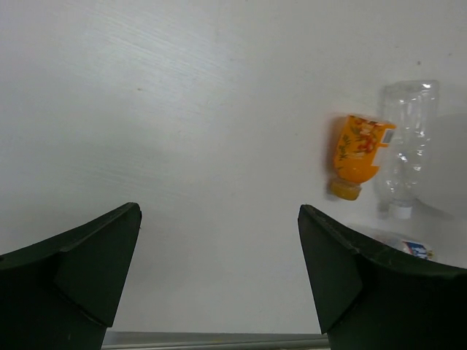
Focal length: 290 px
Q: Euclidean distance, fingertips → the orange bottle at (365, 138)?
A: 0.289 m from the fingertips.
